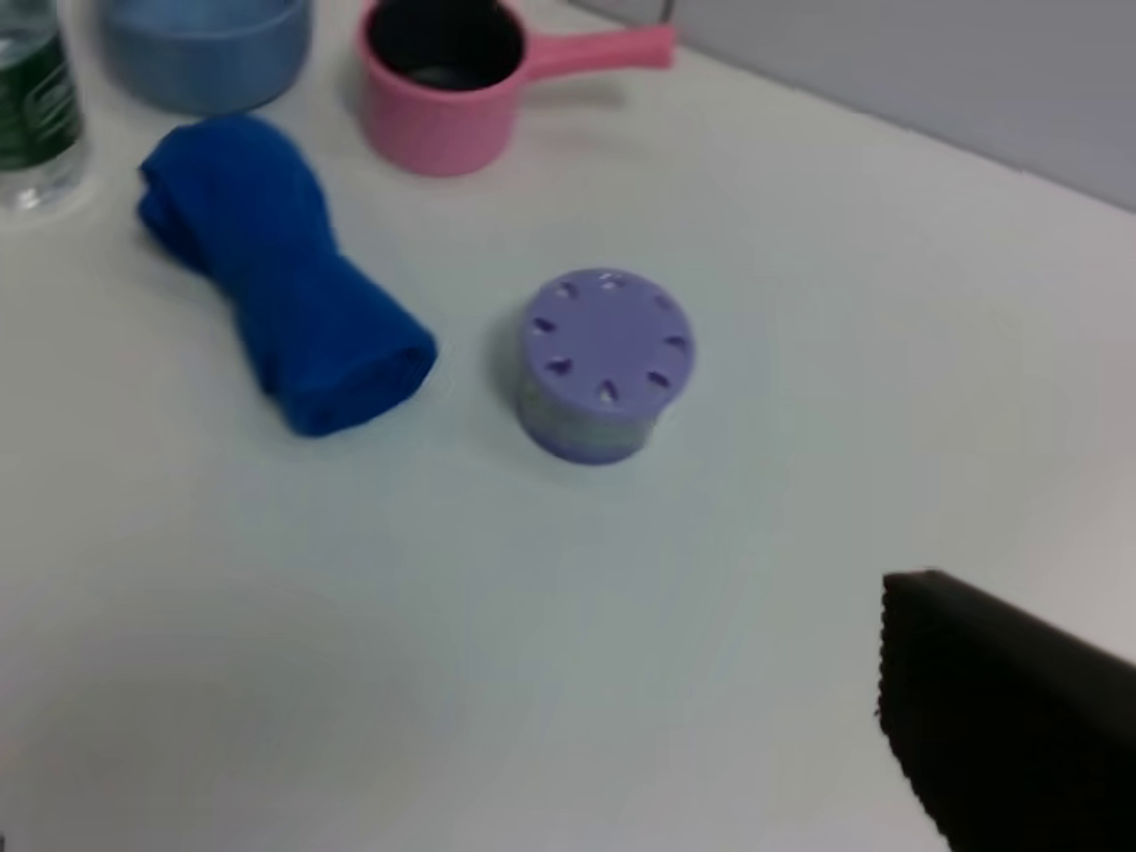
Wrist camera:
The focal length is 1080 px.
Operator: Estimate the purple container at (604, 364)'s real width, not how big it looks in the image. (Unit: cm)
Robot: 6.8 centimeters
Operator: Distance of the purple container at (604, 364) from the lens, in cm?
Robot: 42.1 centimeters
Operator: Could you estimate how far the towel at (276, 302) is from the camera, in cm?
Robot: 42.7 centimeters
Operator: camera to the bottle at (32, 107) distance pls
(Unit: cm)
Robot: 44.6 centimeters
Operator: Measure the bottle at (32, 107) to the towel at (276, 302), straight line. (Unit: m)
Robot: 0.133 meters
